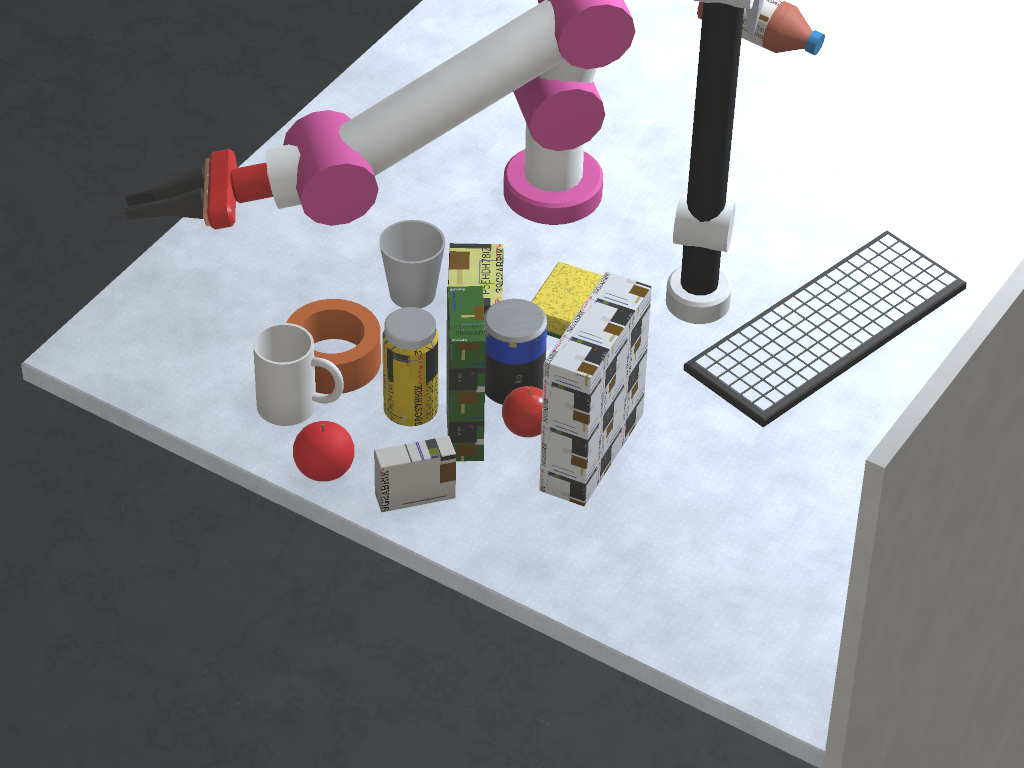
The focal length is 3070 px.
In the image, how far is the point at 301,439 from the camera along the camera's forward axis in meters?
3.45

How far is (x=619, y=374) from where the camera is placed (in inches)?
134.79

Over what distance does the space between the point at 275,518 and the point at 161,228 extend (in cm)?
67.6

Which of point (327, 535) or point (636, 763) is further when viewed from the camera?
point (327, 535)

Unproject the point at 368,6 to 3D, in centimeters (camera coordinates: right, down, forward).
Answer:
(-25.1, -66.1, 537.8)

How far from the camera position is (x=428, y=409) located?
3534mm

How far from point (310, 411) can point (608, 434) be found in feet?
1.17

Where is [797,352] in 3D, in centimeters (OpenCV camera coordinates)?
(33.7, -3.7, 362.7)

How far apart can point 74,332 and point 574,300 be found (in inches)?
23.49

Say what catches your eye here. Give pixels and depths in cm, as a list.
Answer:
- keyboard [824, 328]: 365.8 cm

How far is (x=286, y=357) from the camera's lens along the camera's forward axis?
356.2 cm

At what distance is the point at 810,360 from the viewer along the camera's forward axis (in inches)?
142.42

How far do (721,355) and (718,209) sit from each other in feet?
0.57

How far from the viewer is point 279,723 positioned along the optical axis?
13.806 ft

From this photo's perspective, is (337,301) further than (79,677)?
No

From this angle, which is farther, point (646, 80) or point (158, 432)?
point (646, 80)

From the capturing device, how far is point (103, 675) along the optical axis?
426.4 cm

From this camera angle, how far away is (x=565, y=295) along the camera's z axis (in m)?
3.67
